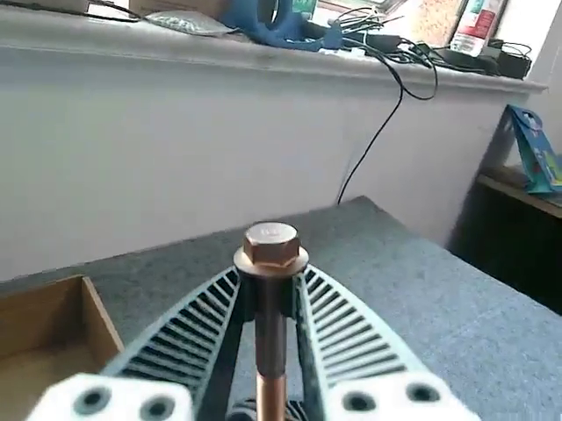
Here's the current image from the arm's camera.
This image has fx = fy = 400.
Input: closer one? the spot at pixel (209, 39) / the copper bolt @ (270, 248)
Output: The copper bolt @ (270, 248)
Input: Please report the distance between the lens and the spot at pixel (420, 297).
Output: ~52.4 cm
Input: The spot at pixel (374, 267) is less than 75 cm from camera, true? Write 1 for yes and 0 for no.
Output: 1
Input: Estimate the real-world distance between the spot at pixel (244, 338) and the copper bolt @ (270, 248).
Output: ~30.7 cm
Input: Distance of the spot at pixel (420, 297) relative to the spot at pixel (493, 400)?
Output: ~15.4 cm
